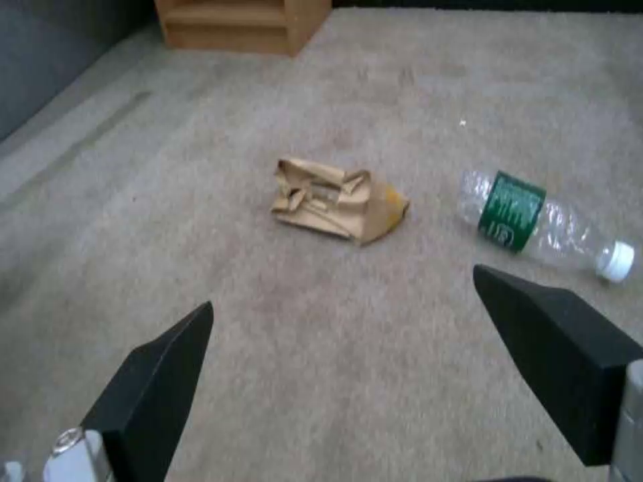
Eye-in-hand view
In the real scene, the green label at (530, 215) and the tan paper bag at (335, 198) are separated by 216 millimetres, point to point.
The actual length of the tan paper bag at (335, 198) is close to 165 millimetres.
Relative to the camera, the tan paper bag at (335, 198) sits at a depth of 409 millimetres.
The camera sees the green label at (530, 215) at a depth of 349 millimetres.
